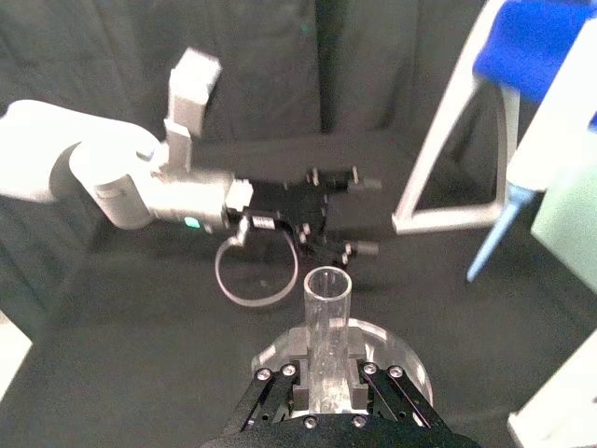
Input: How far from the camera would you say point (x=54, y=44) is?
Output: 66.3 cm
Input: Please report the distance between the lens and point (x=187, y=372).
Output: 34.3 cm
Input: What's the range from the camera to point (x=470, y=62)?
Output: 38.1 cm
